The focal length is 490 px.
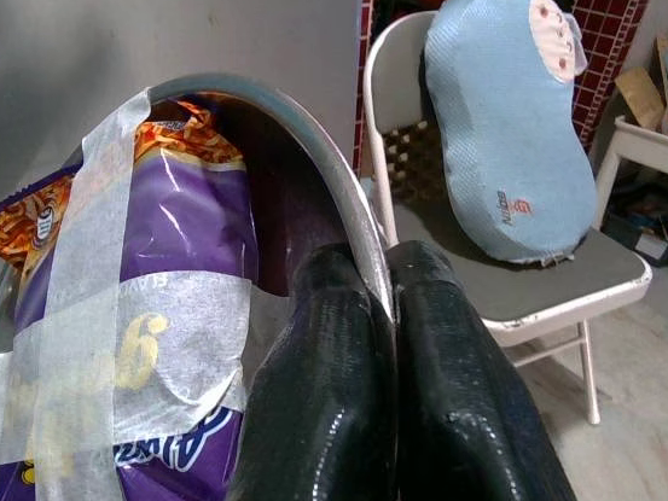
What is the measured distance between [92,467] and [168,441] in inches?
0.76

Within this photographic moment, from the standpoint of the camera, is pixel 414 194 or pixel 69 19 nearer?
pixel 69 19

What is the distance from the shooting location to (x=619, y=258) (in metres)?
0.823

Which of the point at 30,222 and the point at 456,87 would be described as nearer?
the point at 30,222

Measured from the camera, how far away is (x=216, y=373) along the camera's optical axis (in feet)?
0.359

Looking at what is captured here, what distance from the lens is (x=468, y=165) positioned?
76.7 centimetres

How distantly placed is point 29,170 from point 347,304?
0.227 m

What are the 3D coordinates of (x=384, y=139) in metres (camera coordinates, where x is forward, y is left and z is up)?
(0.811, -0.084, 0.186)

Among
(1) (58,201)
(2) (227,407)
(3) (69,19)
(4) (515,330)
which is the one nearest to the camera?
(2) (227,407)

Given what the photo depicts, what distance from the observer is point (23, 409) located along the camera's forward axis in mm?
129

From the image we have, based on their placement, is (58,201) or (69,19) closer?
(58,201)

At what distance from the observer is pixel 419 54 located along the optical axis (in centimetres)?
78.3

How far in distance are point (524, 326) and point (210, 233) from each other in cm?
67.1

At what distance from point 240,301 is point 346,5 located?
231 mm

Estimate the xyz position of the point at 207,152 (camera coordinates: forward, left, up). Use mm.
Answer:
(133, 35, 27)

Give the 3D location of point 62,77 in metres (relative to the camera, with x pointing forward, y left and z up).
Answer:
(0.225, 0.127, 0.081)

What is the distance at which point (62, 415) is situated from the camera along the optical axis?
11.6 cm

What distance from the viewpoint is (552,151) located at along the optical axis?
31.71 inches

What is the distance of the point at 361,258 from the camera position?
0.083 metres

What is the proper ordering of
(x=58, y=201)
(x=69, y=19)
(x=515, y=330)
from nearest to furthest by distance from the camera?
(x=58, y=201) < (x=69, y=19) < (x=515, y=330)

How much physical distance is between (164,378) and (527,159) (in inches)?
30.90

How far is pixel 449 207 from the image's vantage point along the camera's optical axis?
912 millimetres

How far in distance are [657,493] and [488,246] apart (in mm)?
592
